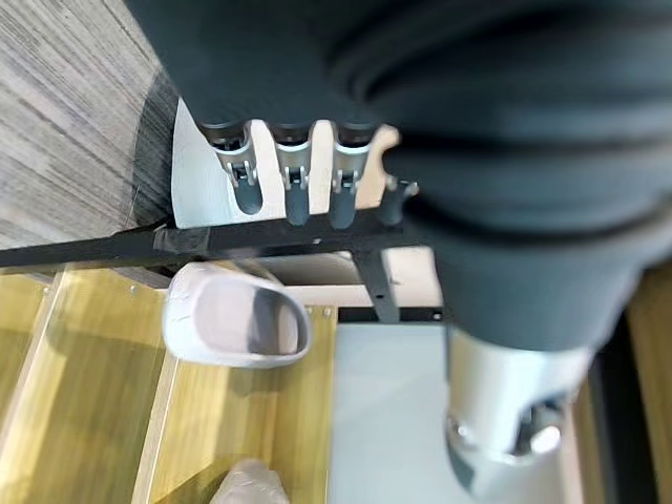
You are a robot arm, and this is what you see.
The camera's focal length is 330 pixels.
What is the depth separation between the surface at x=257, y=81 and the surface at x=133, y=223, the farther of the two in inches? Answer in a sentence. The difference in camera distance, the surface at x=133, y=223 minus the surface at x=257, y=81, is 24in.
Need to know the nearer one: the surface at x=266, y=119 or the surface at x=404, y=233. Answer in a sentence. Of the surface at x=266, y=119 and the surface at x=404, y=233, the shallower in depth is the surface at x=266, y=119.
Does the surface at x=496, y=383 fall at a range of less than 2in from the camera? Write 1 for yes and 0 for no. 0
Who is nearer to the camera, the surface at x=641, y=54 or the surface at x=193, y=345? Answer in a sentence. Of the surface at x=641, y=54 and the surface at x=193, y=345, the lower depth value goes to the surface at x=641, y=54.
